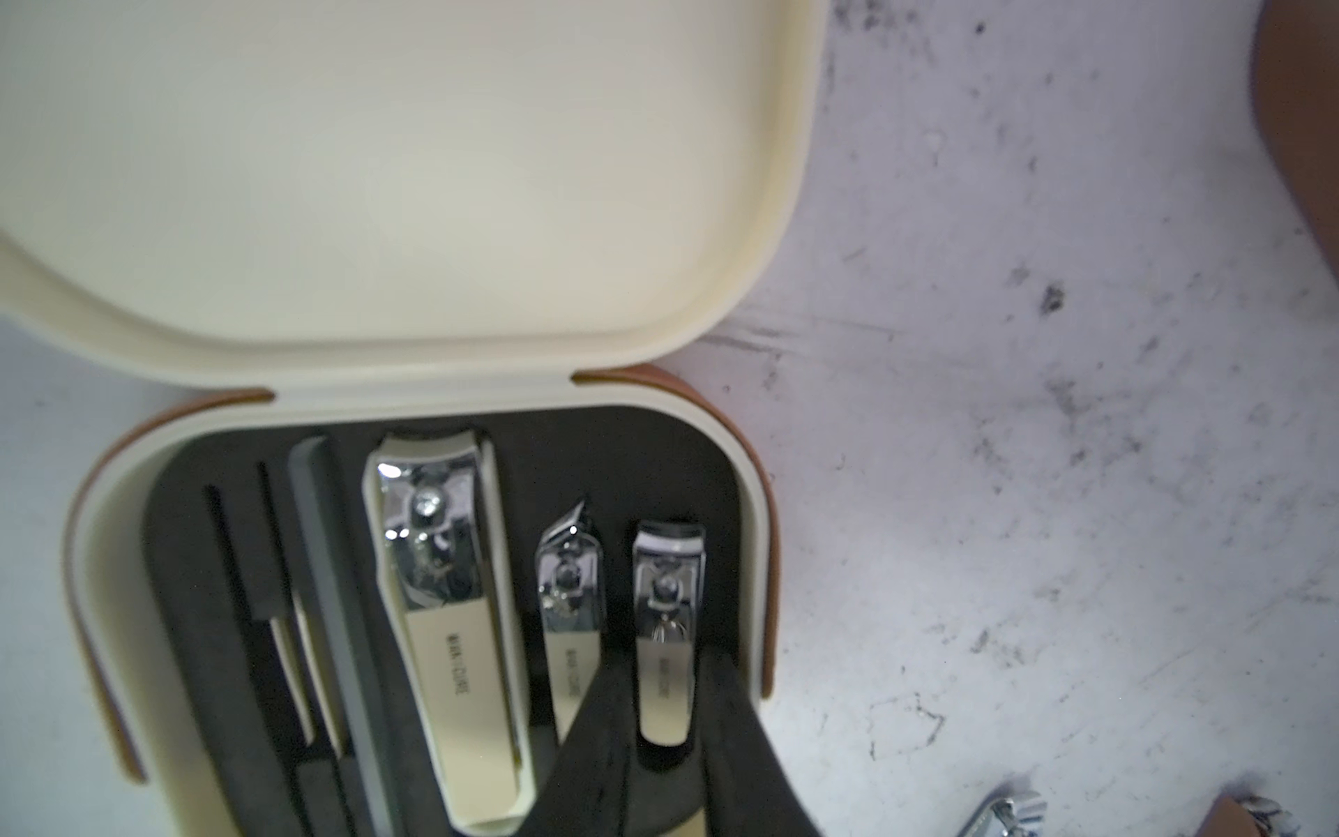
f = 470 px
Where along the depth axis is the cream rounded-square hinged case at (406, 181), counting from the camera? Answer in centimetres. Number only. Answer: 6.4
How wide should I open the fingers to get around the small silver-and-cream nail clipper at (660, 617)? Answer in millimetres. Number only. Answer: 11
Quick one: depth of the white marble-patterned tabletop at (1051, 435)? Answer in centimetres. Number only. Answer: 11.1
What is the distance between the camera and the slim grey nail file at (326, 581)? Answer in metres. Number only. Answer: 0.077
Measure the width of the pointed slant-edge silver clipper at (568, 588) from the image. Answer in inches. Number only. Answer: 0.4
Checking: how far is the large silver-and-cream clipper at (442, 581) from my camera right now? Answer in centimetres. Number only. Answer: 7.7
